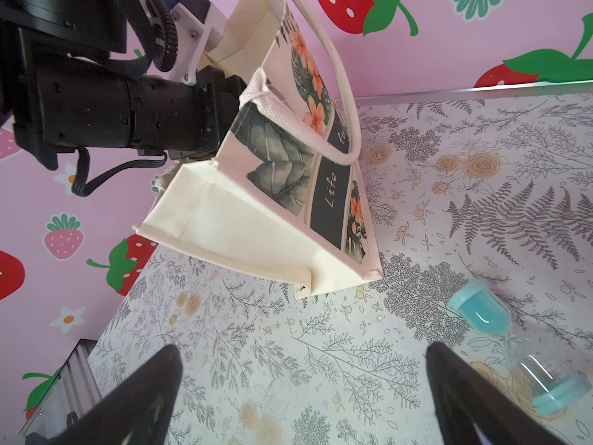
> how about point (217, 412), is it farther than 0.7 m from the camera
No
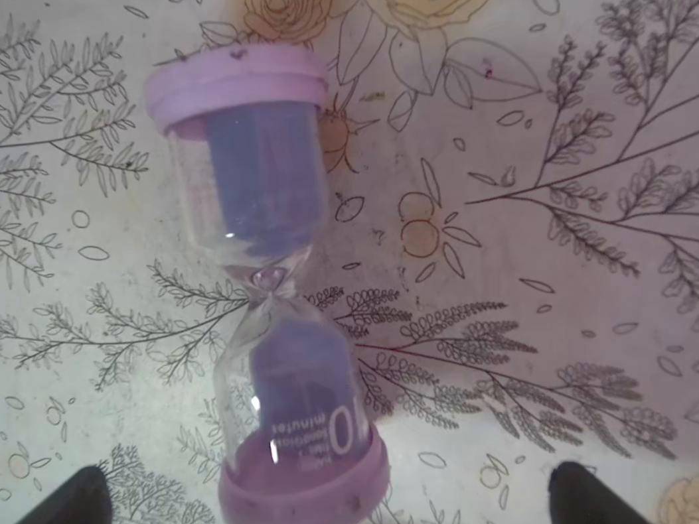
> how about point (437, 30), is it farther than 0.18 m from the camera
No
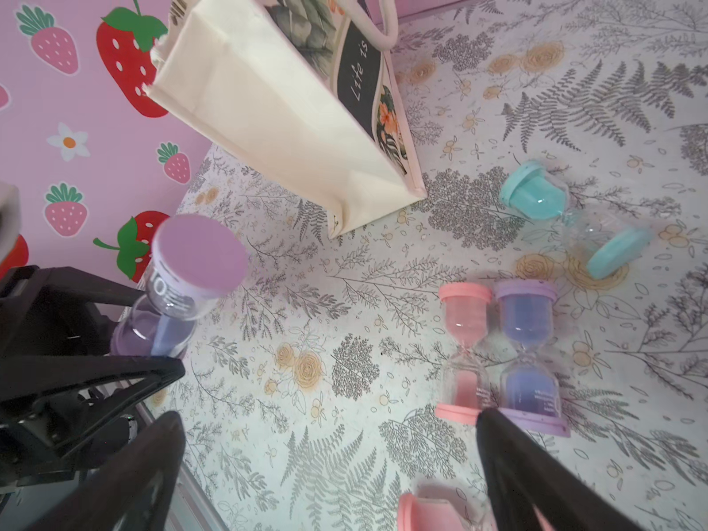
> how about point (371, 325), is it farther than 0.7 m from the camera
No
